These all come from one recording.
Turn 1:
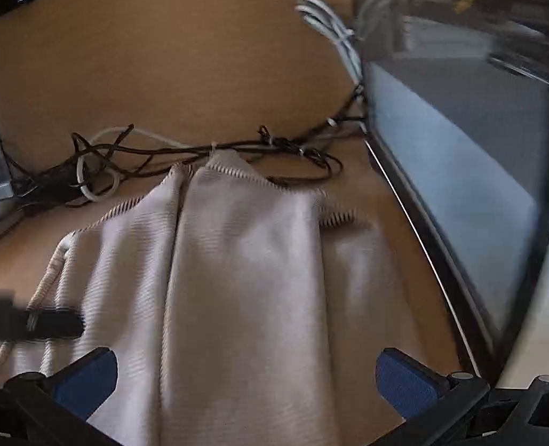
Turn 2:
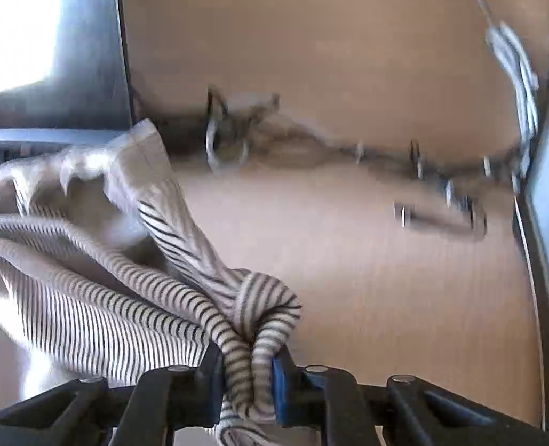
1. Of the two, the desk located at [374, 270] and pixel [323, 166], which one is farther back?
pixel [323, 166]
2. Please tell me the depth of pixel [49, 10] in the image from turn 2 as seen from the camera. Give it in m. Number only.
0.295
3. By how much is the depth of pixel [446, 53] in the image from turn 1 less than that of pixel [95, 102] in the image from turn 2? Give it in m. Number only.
0.132
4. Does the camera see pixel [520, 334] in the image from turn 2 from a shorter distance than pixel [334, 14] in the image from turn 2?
yes
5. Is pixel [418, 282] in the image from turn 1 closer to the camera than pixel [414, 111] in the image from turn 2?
yes
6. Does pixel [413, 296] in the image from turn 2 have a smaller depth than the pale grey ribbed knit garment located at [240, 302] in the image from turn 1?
no
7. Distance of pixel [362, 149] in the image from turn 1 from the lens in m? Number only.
0.491
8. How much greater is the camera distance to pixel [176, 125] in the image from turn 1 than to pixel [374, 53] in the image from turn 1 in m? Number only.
0.146
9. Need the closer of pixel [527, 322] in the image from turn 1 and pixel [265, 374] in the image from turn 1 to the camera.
pixel [527, 322] in the image from turn 1
